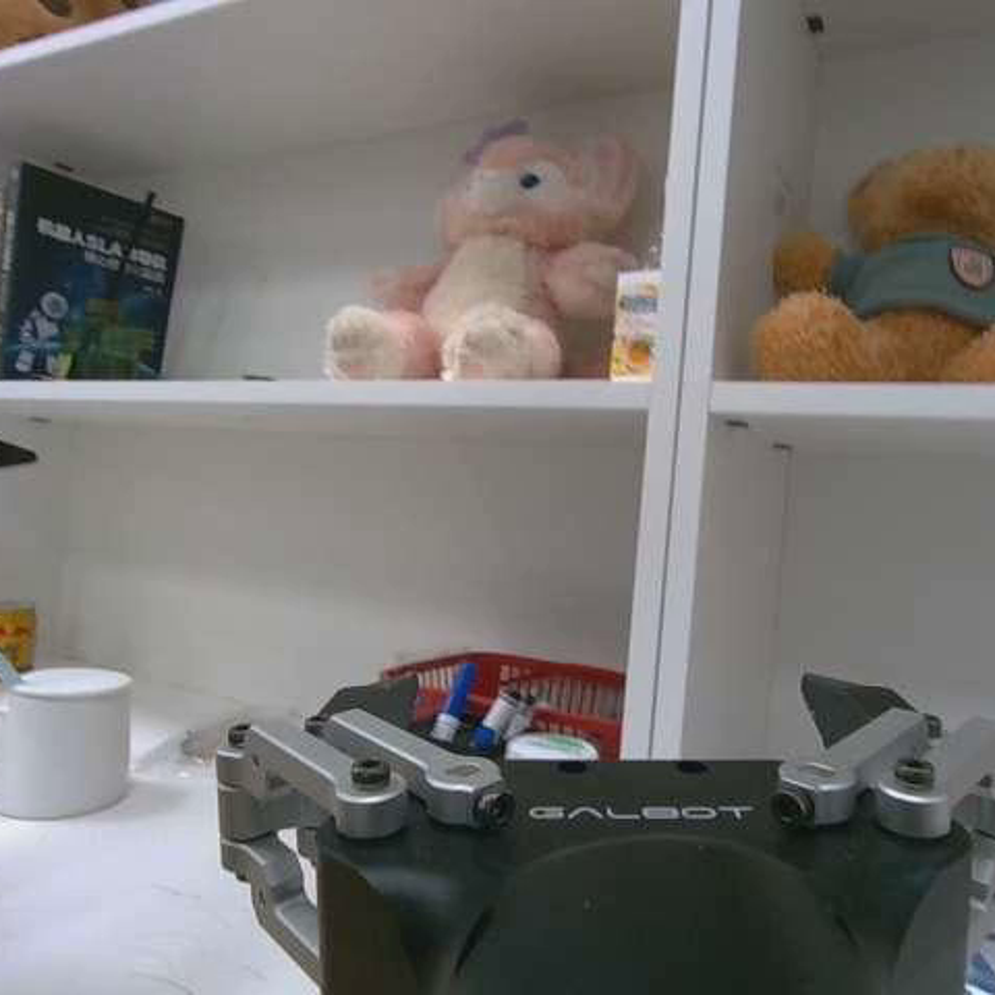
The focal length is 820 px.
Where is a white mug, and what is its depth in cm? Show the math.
Position in the image: (63, 738)
Endpoints: (41, 670), (41, 819)
Apparent size = 819 - 670 = 149 px
Physical size ≈ 11.1 cm
Distance from the camera = focal length × physical size / apparent size = 820 × 11.1 / 149 = 61.1 cm
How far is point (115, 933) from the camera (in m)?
0.46
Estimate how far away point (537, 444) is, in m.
0.81
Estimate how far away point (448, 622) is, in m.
0.85
